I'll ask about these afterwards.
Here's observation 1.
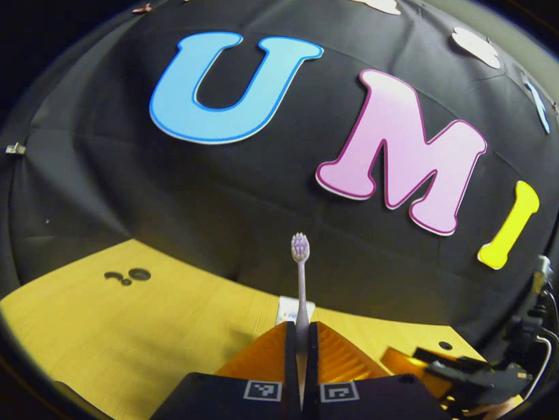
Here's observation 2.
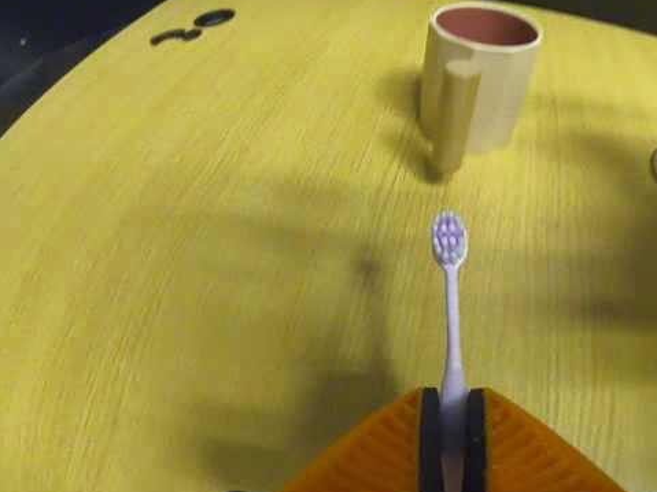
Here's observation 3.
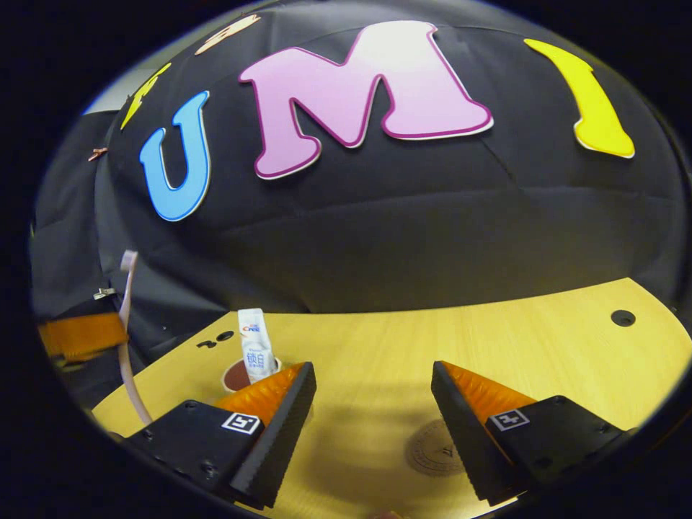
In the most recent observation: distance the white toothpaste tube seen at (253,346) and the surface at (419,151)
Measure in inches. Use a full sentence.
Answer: A string stretched from the white toothpaste tube seen at (253,346) to the surface at (419,151) would measure 13.5 in.
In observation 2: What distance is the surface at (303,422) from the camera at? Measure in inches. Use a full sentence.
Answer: The depth at the surface at (303,422) is 8.2 in.
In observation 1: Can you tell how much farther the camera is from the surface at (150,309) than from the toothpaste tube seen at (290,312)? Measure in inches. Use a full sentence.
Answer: The depth offset of the surface at (150,309) relative to the toothpaste tube seen at (290,312) is 2.3 in.
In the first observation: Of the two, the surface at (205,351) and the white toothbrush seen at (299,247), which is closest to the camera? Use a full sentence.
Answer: Between the surface at (205,351) and the white toothbrush seen at (299,247), the one closer to the camera is the white toothbrush seen at (299,247).
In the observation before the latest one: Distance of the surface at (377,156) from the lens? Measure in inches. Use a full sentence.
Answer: The camera sees the surface at (377,156) at a depth of 12.2 in.
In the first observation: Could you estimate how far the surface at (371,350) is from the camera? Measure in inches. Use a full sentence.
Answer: The distance between the camera and the surface at (371,350) comes out to 13.9 in.
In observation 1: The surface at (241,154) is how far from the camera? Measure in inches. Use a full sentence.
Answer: Relative to the camera, the surface at (241,154) sits at a depth of 15.5 in.
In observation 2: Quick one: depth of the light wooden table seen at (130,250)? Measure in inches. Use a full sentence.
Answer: The light wooden table seen at (130,250) appears at a camera distance of 11.0 in.
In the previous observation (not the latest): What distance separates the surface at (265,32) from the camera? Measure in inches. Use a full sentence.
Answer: Seen from the camera, the surface at (265,32) lies at a depth of 17.4 in.
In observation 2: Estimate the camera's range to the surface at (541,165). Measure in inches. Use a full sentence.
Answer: The depth of the surface at (541,165) is 11.5 in.
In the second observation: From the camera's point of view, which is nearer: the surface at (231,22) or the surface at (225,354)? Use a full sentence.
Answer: Looking at the surface at (231,22) and the surface at (225,354), what sits nearer the lens is the surface at (225,354).
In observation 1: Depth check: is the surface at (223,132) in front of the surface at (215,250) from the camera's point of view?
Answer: yep
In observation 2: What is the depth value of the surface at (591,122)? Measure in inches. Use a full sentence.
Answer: The surface at (591,122) appears at a camera distance of 12.4 in.
